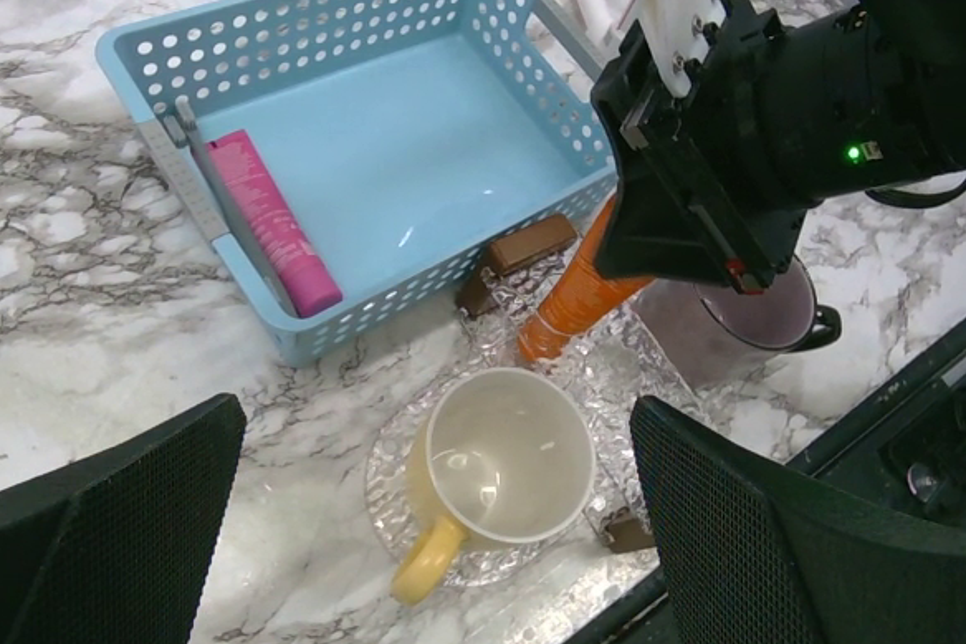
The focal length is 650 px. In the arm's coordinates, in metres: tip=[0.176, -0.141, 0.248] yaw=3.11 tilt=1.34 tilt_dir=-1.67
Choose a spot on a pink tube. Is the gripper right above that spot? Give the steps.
Pink tube: pixel (306, 280)
Going straight down, the gripper lands at: (346, 551)
Offset right in the picture ≈ -0.037 m
Offset up in the picture ≈ 0.146 m
Picture right, in the arm's axes = (cos(yaw), sin(yaw)) = (cos(3.11), sin(3.11)) = (-1.000, 0.032)
Picture up, in the arm's axes = (-sin(yaw), cos(yaw)) = (-0.032, -1.000)
Move = offset right × picture right + offset up × picture up = -0.037 × (-1.000, 0.032) + 0.146 × (-0.032, -1.000) = (0.032, -0.147) m
New position = tip + move = (0.176, -0.141) + (0.032, -0.147) = (0.208, -0.288) m
Length of the move = √(0.032² + (-0.147)²) = 0.150 m
Lined up (within 0.02 m)? 0.150 ≥ 0.02, so no
